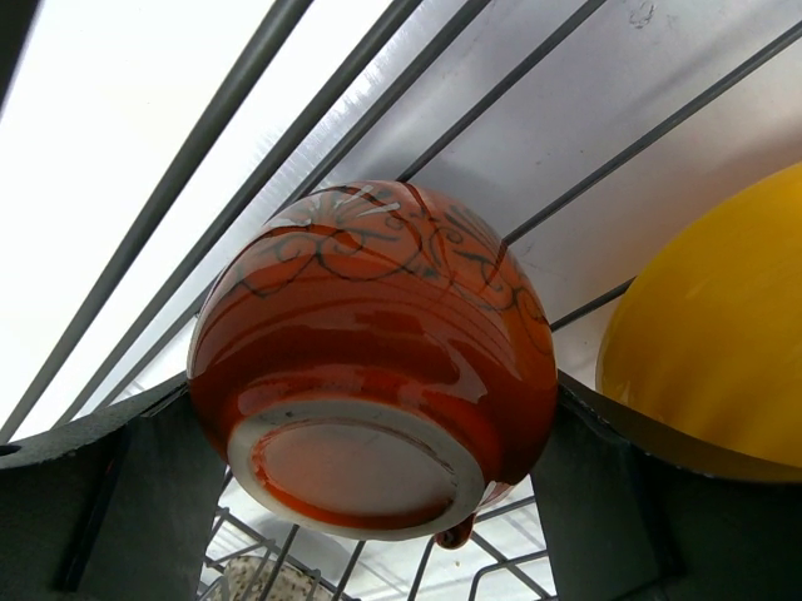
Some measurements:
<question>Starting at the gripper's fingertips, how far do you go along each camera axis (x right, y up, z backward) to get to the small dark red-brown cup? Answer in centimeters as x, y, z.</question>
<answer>(0.2, 1.1, 6.0)</answer>
